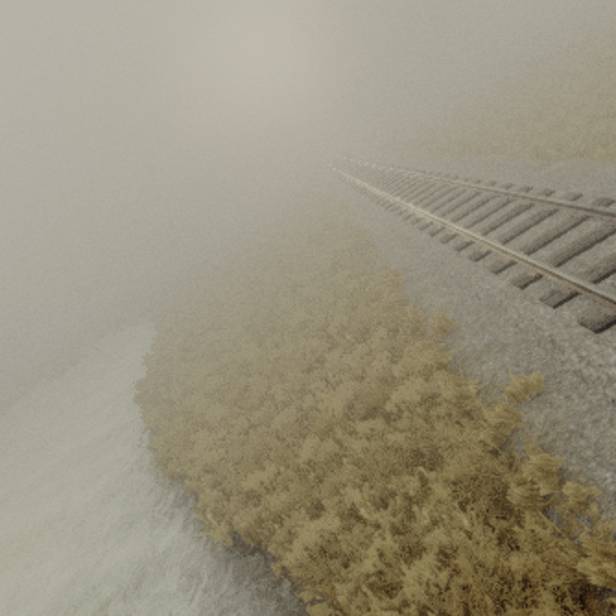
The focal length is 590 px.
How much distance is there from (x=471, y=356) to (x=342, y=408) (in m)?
2.69

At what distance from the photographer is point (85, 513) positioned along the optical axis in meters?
16.6

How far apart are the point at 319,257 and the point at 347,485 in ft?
51.2

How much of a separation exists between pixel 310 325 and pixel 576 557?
37.3 feet

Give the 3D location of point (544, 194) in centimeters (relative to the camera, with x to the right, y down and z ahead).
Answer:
(526, -269, 1413)

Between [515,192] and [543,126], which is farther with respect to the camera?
[543,126]

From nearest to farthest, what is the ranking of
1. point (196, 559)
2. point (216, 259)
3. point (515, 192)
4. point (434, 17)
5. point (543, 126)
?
point (196, 559) → point (515, 192) → point (543, 126) → point (216, 259) → point (434, 17)

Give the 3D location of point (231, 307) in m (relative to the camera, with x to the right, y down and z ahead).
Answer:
(-3.45, -0.16, 25.90)

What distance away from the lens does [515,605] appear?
6267 millimetres

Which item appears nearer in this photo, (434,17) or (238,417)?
(238,417)

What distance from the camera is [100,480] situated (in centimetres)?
1830

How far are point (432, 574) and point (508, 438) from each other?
201 centimetres

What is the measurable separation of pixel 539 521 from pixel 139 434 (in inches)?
594

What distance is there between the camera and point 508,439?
8.26 meters

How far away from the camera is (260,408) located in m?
14.3

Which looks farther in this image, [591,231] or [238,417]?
[238,417]

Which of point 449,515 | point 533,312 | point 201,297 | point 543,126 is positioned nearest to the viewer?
point 449,515

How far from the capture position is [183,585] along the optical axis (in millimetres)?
10587

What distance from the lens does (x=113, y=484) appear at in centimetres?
1720

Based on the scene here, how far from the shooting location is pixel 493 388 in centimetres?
919
